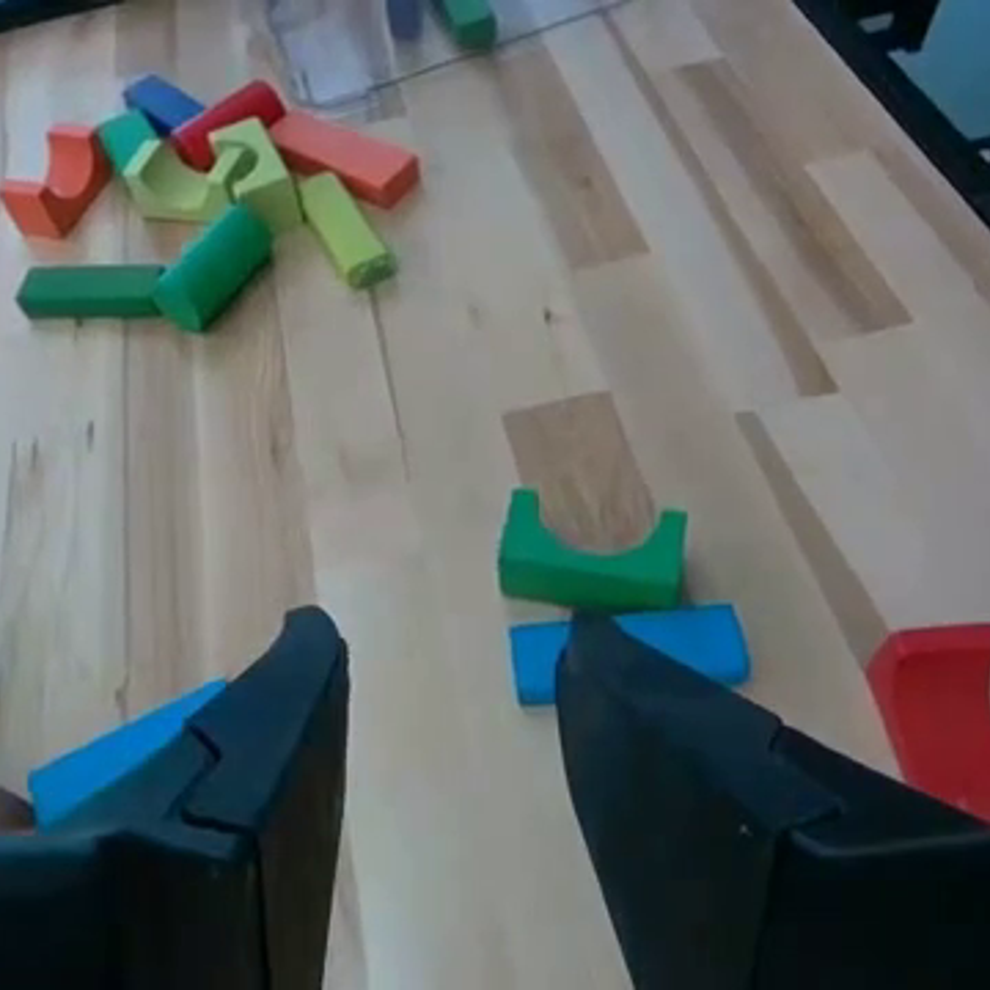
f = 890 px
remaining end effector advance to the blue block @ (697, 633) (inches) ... 6.5
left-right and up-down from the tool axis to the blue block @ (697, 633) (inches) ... right: 3.9, then down: 3.4
